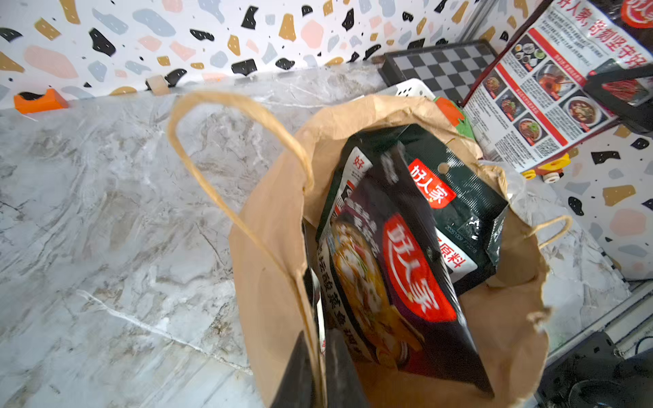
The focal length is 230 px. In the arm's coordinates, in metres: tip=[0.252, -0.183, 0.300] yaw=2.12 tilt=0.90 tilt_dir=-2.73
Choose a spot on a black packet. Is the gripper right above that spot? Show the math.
Black packet: at (393, 305)
Where the gripper would land: (323, 341)
Offset right in the image ~ 0.067 m
Offset up in the image ~ 0.018 m
Image right, in the arm's axes = (cos(yaw), sin(yaw)) = (cos(2.12), sin(2.12)) = (-0.522, 0.853)
Image up, in the arm's axes = (-sin(yaw), cos(yaw)) = (-0.853, -0.522)
Move = offset right * image right + offset up * image up = 0.067 * (-0.522, 0.853) + 0.018 * (-0.853, -0.522) = (-0.050, 0.048) m
New position = tip + move = (0.252, -0.183) + (-0.050, 0.048) = (0.202, -0.135) m
Distance to move = sqrt((-0.050)**2 + 0.048**2) = 0.069 m
Lined up (within 0.02 m)? 0.069 >= 0.02, so no
